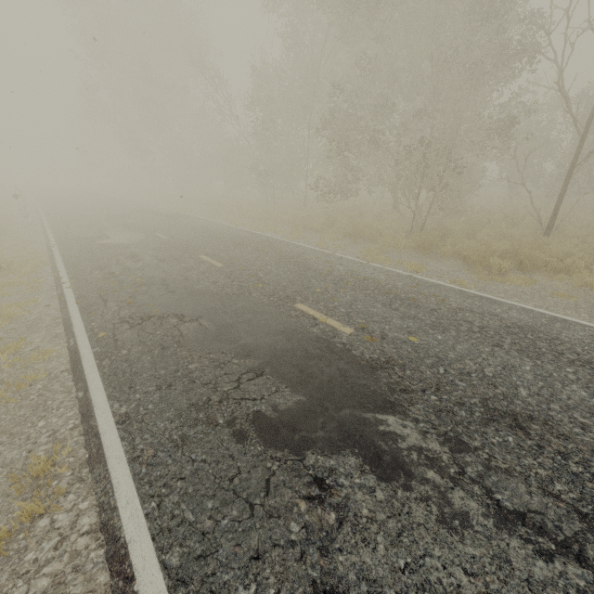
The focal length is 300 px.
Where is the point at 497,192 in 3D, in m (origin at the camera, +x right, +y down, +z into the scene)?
(16.86, -8.80, 25.03)

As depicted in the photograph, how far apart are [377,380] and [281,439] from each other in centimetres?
153

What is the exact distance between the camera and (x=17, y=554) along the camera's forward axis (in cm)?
252

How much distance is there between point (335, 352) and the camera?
15.1 ft

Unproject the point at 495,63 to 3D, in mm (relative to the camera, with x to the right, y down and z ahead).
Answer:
(7902, -9308, 11844)

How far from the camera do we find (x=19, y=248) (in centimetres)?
1200

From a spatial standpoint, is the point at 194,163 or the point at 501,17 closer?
the point at 501,17

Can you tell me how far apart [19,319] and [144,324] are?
10.6 ft

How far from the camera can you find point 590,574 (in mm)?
2094

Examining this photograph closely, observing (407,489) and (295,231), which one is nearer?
(407,489)

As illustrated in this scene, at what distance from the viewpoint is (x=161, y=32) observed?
2722 centimetres

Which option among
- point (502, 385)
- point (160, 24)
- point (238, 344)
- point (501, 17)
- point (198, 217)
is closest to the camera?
point (502, 385)

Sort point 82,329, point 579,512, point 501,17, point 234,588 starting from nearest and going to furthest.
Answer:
1. point 234,588
2. point 579,512
3. point 82,329
4. point 501,17

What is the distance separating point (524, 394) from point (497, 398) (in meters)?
0.38

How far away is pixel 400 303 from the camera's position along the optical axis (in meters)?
6.14

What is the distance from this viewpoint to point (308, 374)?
415 centimetres

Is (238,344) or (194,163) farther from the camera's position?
(194,163)

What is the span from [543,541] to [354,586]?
1505 millimetres

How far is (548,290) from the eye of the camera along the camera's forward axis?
718 cm

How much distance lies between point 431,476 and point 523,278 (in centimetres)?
699

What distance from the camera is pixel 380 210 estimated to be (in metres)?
17.8

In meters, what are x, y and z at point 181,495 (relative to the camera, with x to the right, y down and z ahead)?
(-1.07, 1.84, 2.76)
